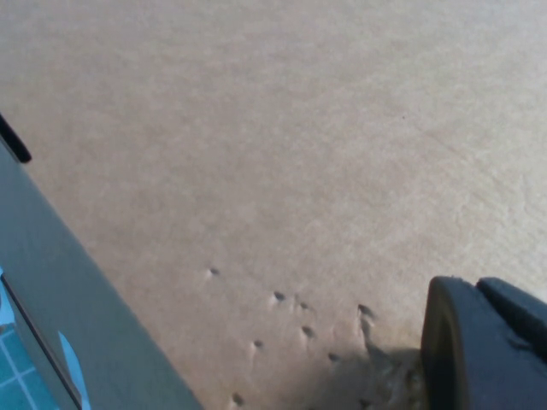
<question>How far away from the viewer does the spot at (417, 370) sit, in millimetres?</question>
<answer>About 114 millimetres.</answer>
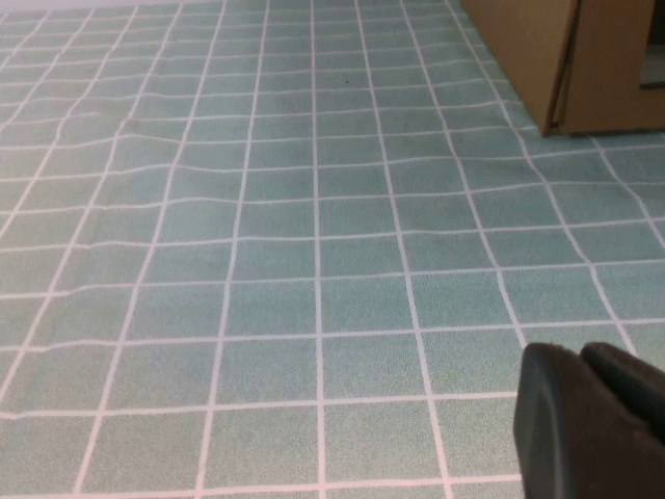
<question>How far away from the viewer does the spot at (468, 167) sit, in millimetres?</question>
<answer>About 406 millimetres.</answer>
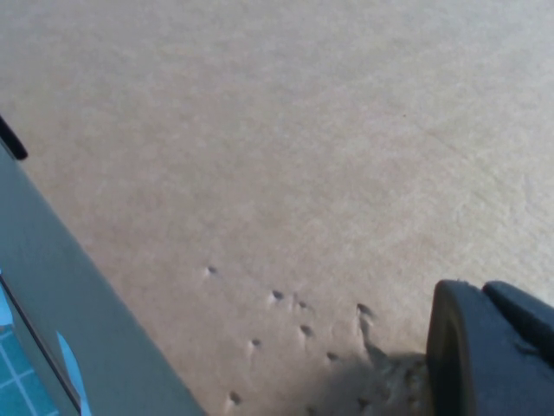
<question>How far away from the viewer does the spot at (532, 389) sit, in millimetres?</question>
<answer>About 76 millimetres.</answer>
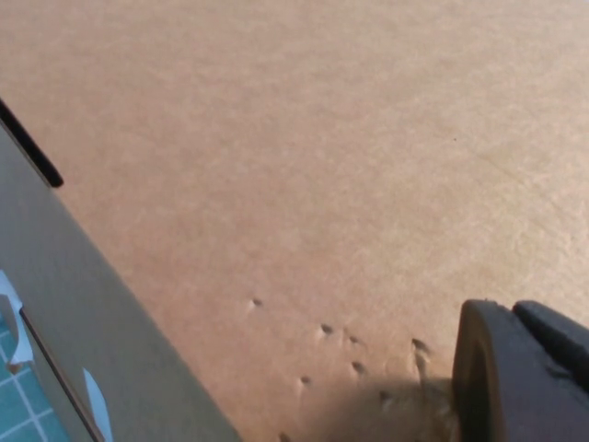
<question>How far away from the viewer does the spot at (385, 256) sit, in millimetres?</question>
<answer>About 137 millimetres.</answer>
